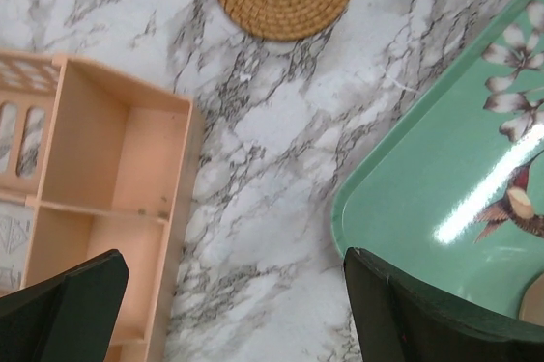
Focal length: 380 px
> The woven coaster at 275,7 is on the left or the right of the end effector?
Pretty sure it's right.
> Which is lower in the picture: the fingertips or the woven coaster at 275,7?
In the picture, the fingertips appear lower than the woven coaster at 275,7.
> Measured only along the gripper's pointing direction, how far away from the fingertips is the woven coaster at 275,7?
21.7 cm forward.
